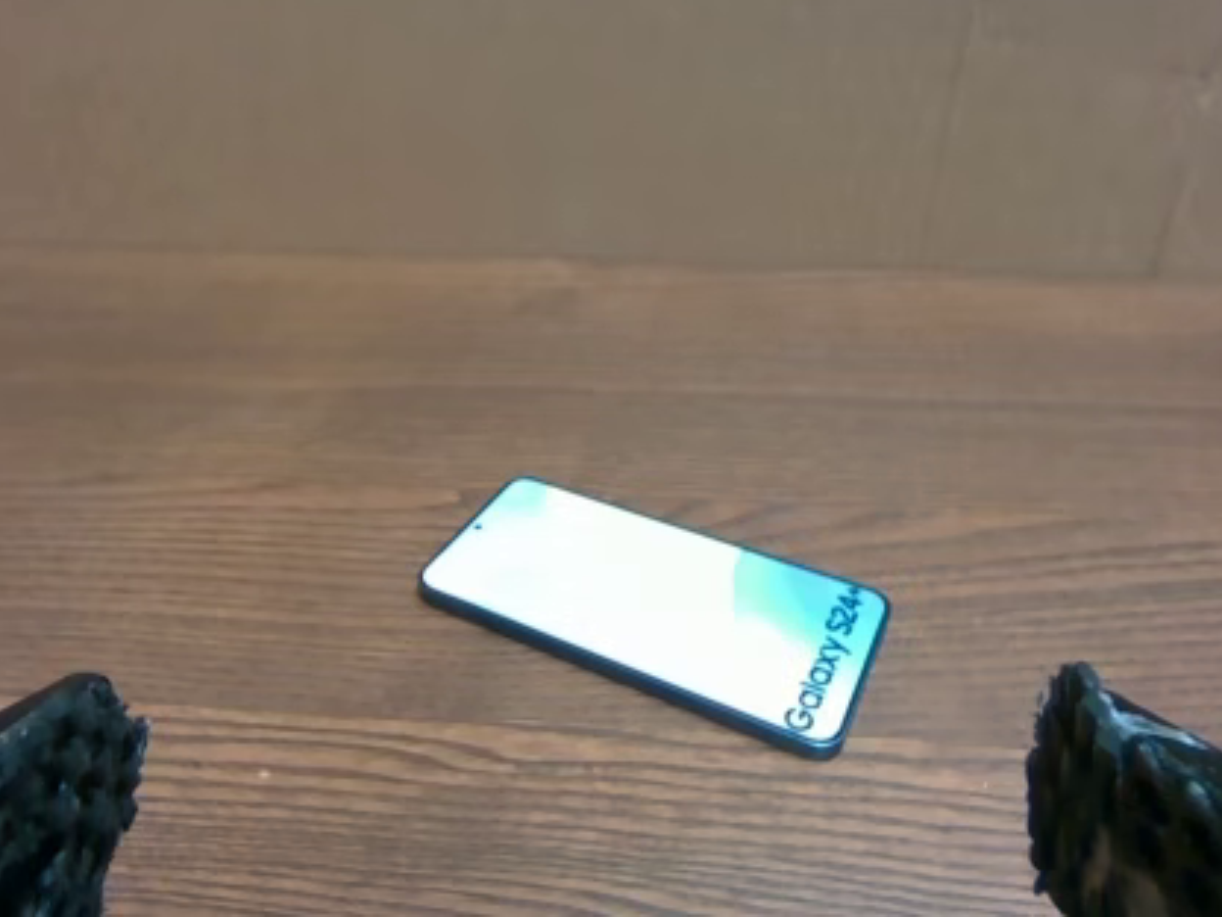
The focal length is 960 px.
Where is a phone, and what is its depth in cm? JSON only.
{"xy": [674, 609], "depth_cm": 33.7}
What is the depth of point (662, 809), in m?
0.279
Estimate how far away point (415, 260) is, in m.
0.631
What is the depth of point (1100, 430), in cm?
45.0
